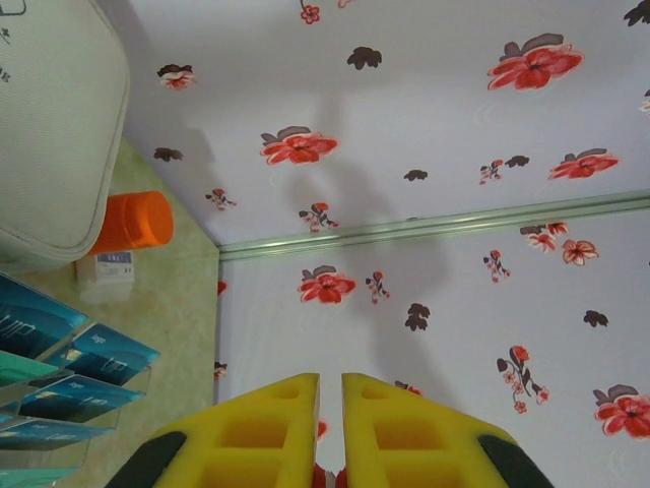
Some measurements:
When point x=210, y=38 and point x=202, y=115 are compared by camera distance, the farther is point x=202, y=115.
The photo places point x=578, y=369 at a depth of 28.0 in.
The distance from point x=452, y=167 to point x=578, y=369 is 16.9 in.
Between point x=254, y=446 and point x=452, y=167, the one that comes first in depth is point x=254, y=446.
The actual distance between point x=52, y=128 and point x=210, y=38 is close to 9.5 in.
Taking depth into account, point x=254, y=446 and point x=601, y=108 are 28.5 in apart.
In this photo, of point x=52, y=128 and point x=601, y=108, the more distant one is point x=601, y=108.
